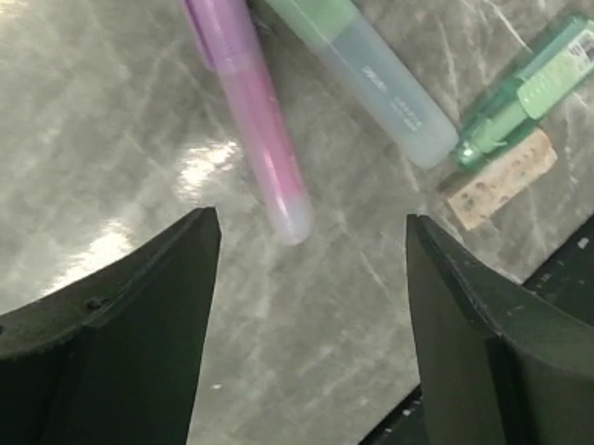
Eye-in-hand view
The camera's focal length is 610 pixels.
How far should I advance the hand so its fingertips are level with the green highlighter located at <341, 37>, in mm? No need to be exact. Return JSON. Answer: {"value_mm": 97}
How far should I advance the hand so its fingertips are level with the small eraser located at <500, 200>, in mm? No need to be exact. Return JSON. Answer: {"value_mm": 78}
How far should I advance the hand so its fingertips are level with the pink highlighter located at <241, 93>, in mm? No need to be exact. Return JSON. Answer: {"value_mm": 74}
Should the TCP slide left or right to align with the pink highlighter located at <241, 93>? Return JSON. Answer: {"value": "left"}
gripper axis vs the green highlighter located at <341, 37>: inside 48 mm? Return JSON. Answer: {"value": true}
